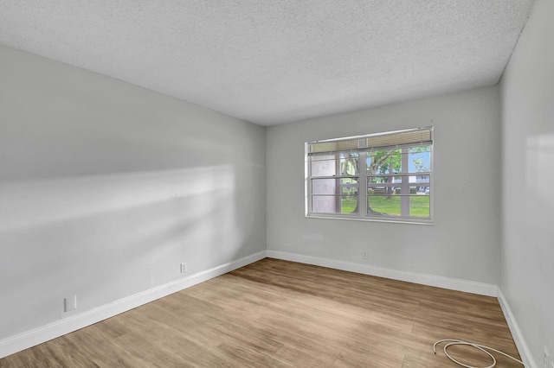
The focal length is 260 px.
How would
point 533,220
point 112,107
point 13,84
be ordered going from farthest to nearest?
point 112,107 → point 13,84 → point 533,220

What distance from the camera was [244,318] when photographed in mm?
2734

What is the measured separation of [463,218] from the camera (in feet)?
11.0

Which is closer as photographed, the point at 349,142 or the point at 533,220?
the point at 533,220

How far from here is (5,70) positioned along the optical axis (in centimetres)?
220

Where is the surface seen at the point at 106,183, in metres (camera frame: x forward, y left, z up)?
(2.80, 1.82, 0.00)

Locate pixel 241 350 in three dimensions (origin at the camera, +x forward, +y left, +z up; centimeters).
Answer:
(220, 30, -139)

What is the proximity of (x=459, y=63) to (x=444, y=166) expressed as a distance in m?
1.37

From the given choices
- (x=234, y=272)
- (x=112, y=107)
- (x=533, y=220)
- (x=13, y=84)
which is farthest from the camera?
(x=234, y=272)

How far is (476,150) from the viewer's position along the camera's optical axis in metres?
3.26

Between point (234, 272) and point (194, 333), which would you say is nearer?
point (194, 333)

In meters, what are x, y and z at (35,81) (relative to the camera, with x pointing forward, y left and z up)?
(2.36, 2.16, 0.92)

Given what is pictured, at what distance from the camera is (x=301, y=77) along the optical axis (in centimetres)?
286

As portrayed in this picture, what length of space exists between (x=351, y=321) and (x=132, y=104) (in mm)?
3366

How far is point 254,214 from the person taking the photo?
16.0 feet

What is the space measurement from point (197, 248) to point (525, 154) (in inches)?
145

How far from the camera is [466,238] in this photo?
3.33 m

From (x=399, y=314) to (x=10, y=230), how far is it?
3.68 metres

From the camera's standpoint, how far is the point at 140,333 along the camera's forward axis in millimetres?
2453

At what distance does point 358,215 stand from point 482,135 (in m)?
1.91

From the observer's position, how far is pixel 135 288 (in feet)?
9.93

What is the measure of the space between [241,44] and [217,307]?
2.72 metres

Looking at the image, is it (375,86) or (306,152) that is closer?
(375,86)
